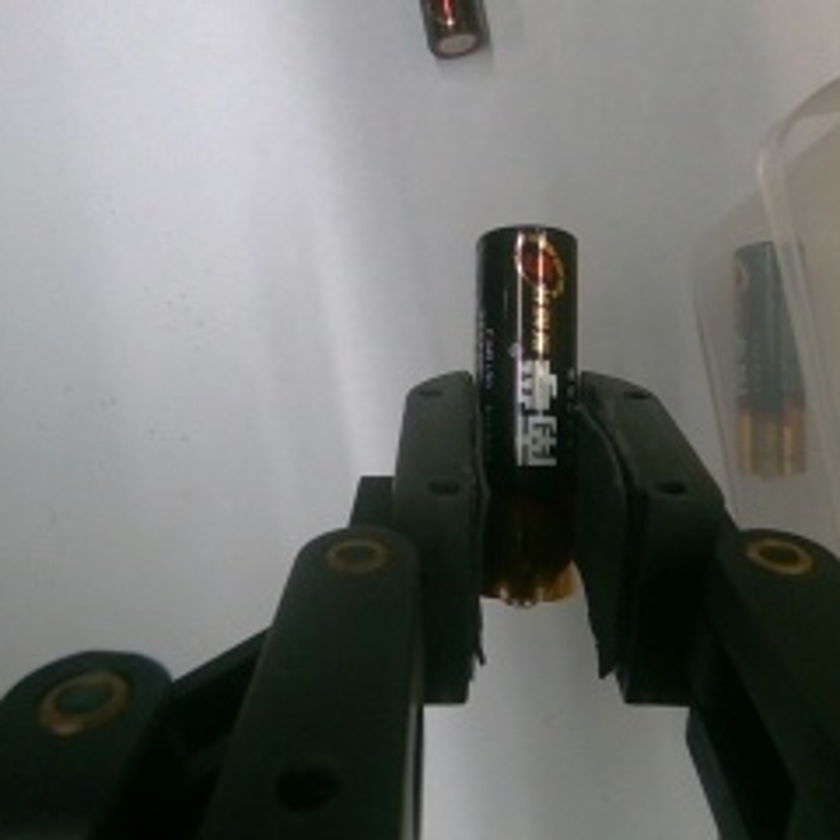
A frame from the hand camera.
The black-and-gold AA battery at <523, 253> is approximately 1.1 cm in width.
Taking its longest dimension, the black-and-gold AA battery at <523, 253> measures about 4.6 cm.
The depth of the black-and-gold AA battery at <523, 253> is 9.4 cm.
